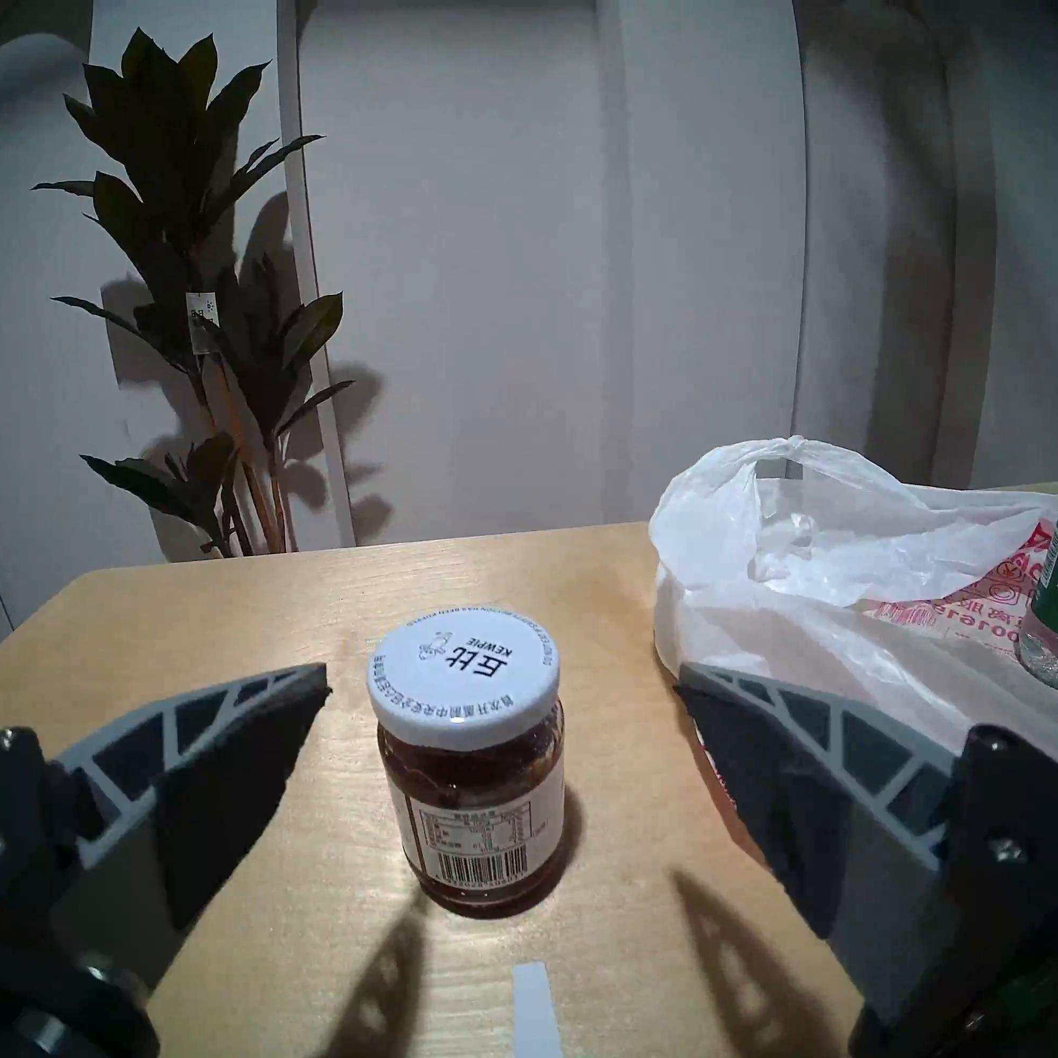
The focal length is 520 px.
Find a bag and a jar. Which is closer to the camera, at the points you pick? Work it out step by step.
Bag: at (852, 582), depth ≈ 31.0 cm
Jar: at (463, 681), depth ≈ 13.8 cm
Comparison: 13.8 < 31.0
Closer: jar
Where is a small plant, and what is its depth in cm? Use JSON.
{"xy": [155, 115], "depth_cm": 74.4}
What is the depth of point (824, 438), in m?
1.691
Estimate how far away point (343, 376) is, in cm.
143.9
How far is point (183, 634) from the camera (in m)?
0.326
